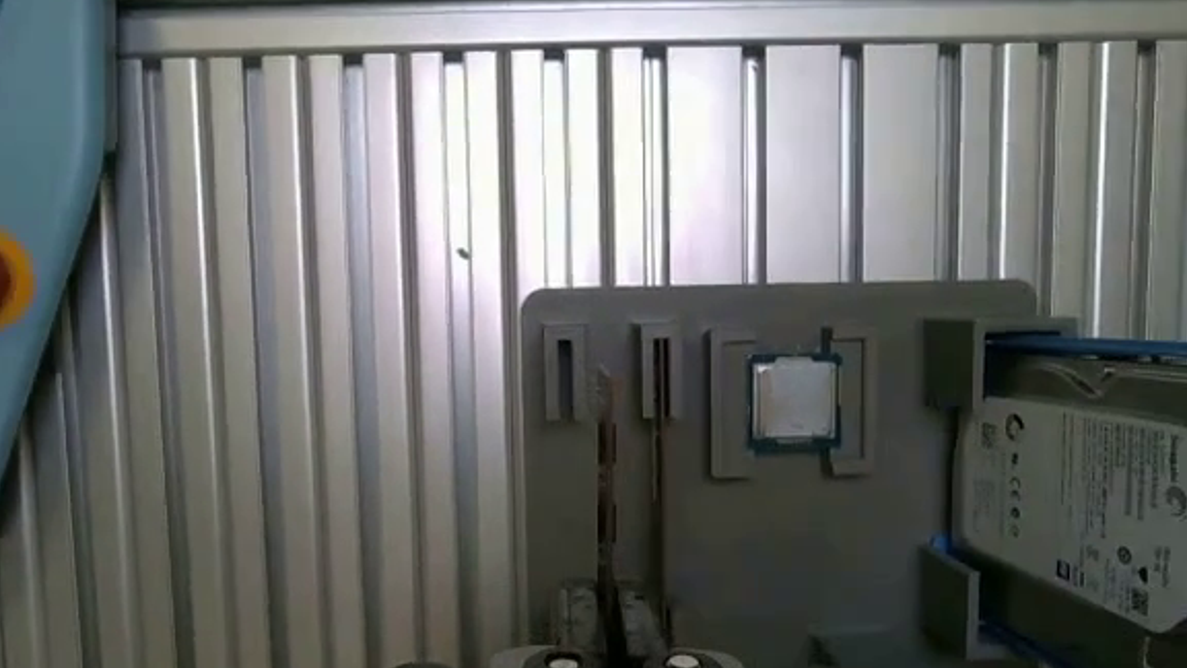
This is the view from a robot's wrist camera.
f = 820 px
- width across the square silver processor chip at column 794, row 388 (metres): 0.033
